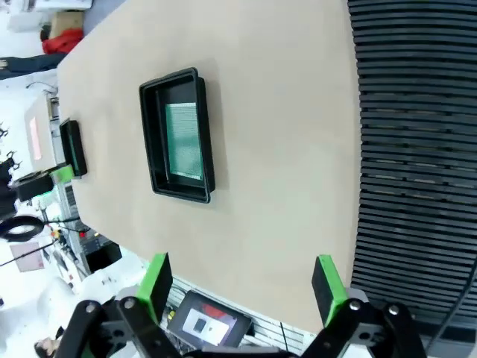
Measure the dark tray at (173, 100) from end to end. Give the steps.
Real size ≈ 19.1 cm
Endpoints: (170, 74), (183, 198)
Size in the image = √((183 - 170)² + (198 - 74)²) = 125 px
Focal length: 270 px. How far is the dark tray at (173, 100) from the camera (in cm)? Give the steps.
Distance from the camera = focal length × real size / size in the image = 270 × 19.1 / 125 = 41.3 cm
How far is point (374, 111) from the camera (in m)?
0.221
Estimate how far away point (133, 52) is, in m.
0.442
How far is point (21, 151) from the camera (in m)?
2.405
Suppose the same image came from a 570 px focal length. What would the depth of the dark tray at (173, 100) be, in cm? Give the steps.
Distance from the camera = focal length × real size / size in the image = 570 × 19.1 / 125 = 87.1 cm
